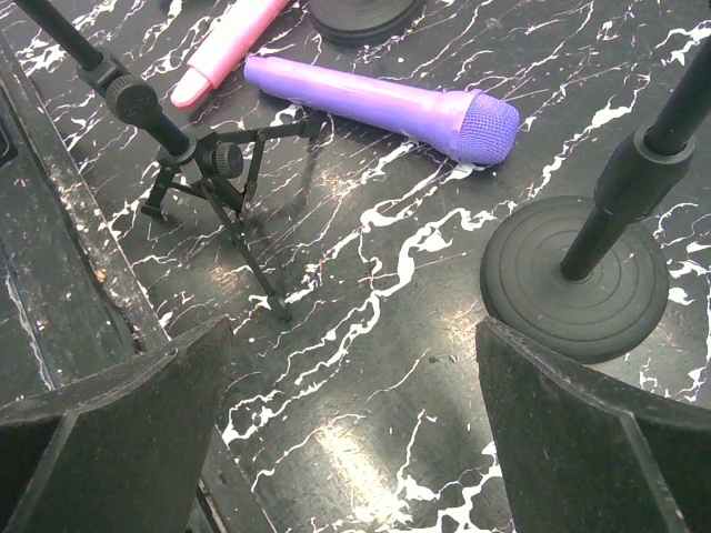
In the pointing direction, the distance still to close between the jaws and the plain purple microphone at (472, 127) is 0.174 m.
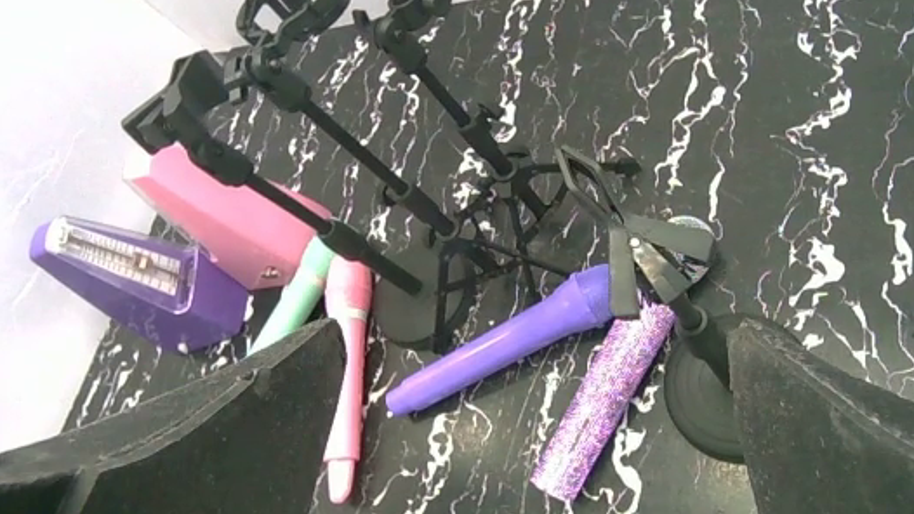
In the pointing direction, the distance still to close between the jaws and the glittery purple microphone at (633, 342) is 0.199 m.
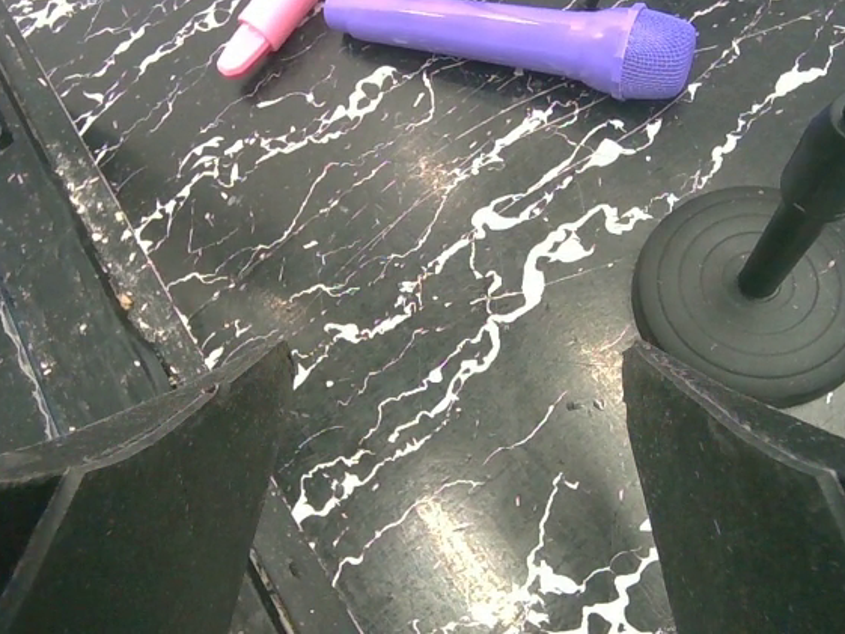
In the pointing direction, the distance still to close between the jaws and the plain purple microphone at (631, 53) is 0.202 m.
